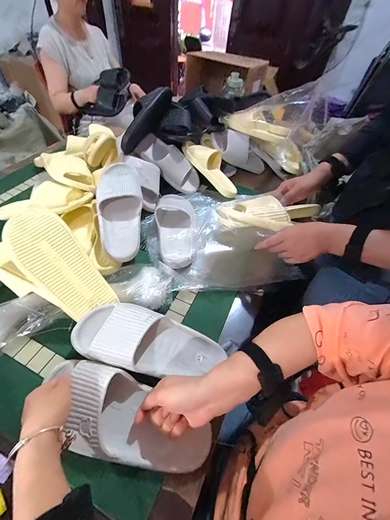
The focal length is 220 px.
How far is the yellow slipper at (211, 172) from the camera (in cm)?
76.2
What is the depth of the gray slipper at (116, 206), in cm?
56.1
